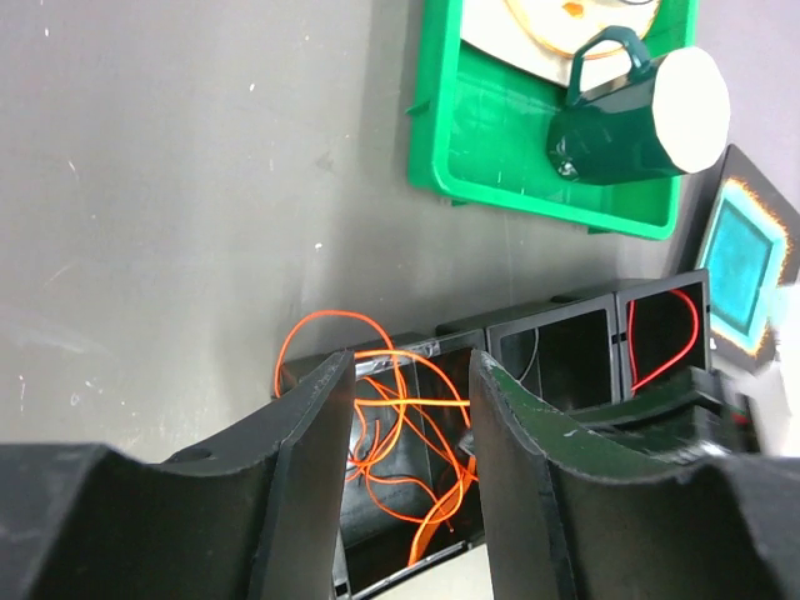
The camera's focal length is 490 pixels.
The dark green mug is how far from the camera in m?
0.318 metres

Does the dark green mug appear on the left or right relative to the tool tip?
right

